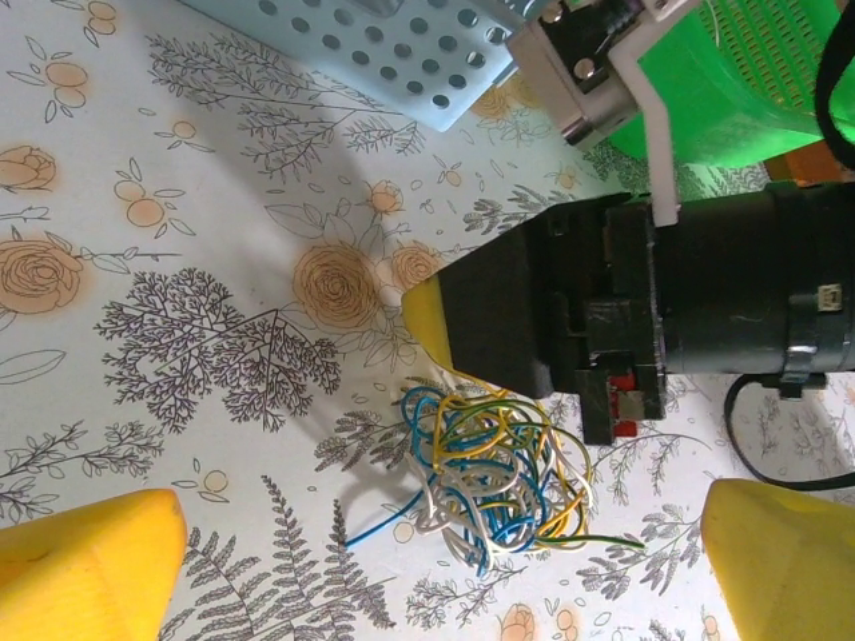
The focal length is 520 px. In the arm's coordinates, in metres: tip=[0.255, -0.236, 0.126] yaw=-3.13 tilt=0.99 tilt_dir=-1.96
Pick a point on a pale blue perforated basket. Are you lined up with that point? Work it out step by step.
Pale blue perforated basket: pixel (422, 56)
Going straight down, the gripper lands at: (278, 535)
Gap right in the picture ≈ 0.029 m
Gap up in the picture ≈ 0.202 m
Picture right, in the arm's axes = (cos(yaw), sin(yaw)) = (cos(-3.13), sin(-3.13)) = (-1.000, -0.012)
Picture up, in the arm's axes = (-sin(yaw), cos(yaw)) = (0.012, -1.000)
Move = gap right × picture right + gap up × picture up = 0.029 × (-1.000, -0.012) + 0.202 × (0.012, -1.000) = (-0.027, -0.202) m
Target = tip + move = (0.255, -0.236) + (-0.027, -0.202) = (0.228, -0.438) m
Distance to move = √((-0.027)² + (-0.202)²) = 0.204 m
Lined up (within 0.02 m)? 0.204 ≥ 0.02, so no
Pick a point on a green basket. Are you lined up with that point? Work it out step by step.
Green basket: pixel (731, 72)
Going straight down, the gripper lands at: (278, 535)
Gap right in the picture ≈ 0.184 m
Gap up in the picture ≈ 0.224 m
Picture right, in the arm's axes = (cos(yaw), sin(yaw)) = (cos(-3.13), sin(-3.13)) = (-1.000, -0.012)
Picture up, in the arm's axes = (-sin(yaw), cos(yaw)) = (0.012, -1.000)
Move = gap right × picture right + gap up × picture up = 0.184 × (-1.000, -0.012) + 0.224 × (0.012, -1.000) = (-0.181, -0.226) m
Target = tip + move = (0.255, -0.236) + (-0.181, -0.226) = (0.074, -0.462) m
Distance to move = √((-0.181)² + (-0.226)²) = 0.290 m
Lined up (within 0.02 m)? 0.290 ≥ 0.02, so no
